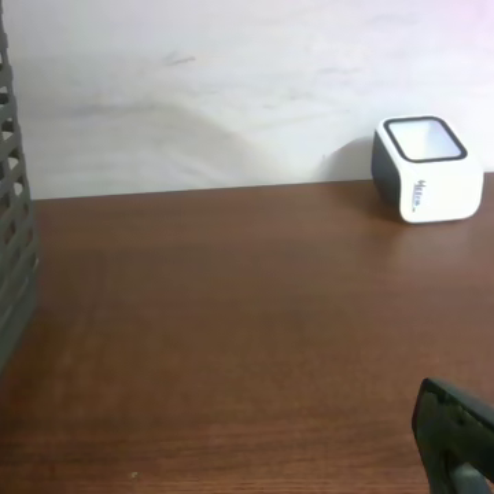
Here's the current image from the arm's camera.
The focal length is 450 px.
the scanner depth value: 48 cm.
width of the scanner in scene: 12 cm.
